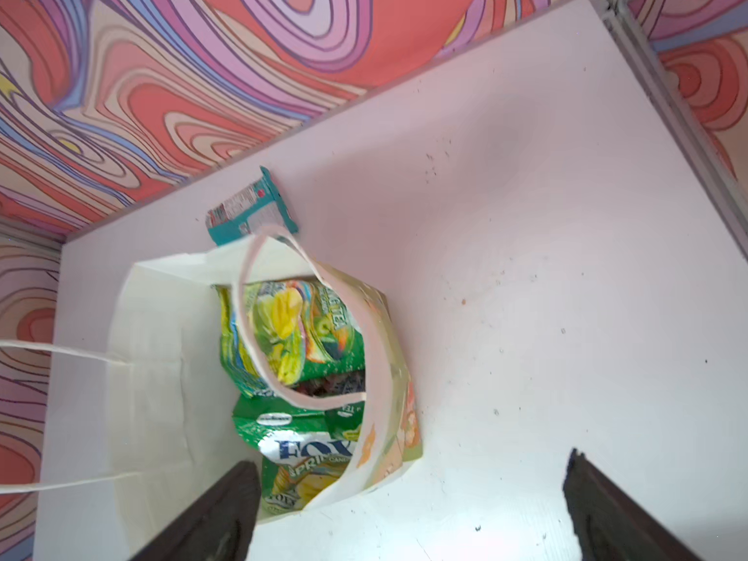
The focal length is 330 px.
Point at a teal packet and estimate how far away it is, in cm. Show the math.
Location: (255, 208)
Opposite edges: (210, 236), (281, 198)
Size in pixels = √((281 − 210)² + (236 − 198)²) = 81 px
Physical size ≈ 13.2 cm
Depth = focal length × physical size ÷ size in pixels = 330 × 13.2 ÷ 81 = 53.8 cm
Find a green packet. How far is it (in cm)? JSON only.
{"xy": [306, 334], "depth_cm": 29.1}
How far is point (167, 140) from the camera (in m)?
0.608
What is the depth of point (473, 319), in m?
0.441
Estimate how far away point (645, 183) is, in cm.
42.8
